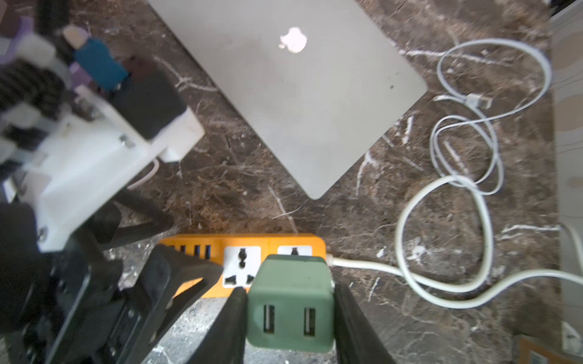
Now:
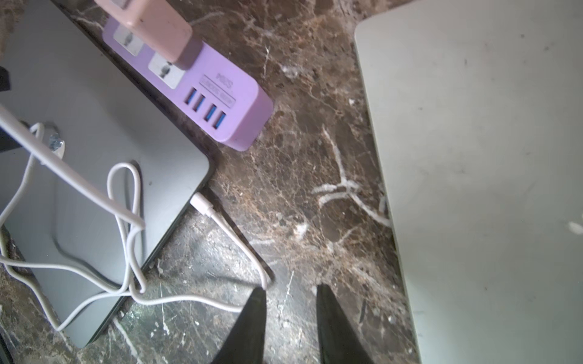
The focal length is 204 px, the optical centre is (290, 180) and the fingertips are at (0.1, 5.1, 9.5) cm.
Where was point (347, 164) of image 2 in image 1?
[179, 69]
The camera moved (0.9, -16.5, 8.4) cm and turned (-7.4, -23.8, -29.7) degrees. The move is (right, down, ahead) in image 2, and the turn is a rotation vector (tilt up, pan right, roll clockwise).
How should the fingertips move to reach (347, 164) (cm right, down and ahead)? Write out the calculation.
Same point in image 1: (179, 69)
Lens distortion: small
Without the rotation = (179, 69) rotated by (7.4, 23.8, 29.7) degrees = (339, 22)
Disparity in y = 22 - 164 = -142 px
Pixels from centre = 22 - 180 = -158 px
Depth = (focal length × move down - pixels from centre × move ahead) / disparity = (204 × (-16.5) - (-158) × 8.4) / (-142) = (-3366 - (-1327.2)) / (-142) = -2038.8 / (-142) = 14.4 cm
Right of the camera = (x - centre x) × depth / focal length = (347 - 290) × 14.4 / 204 = 4.0 cm
Down from the camera = (y - centre y) × depth / focal length = (164 - 180) × 14.4 / 204 = -1.1 cm
From the fingertips = (right, down, depth) - fingertips = (4.0, -1.1, 14.4) - (0.1, 5.1, 9.5) = (3.9, -6.2, 4.9) cm
If I closed now, would that point be between the fingertips? no
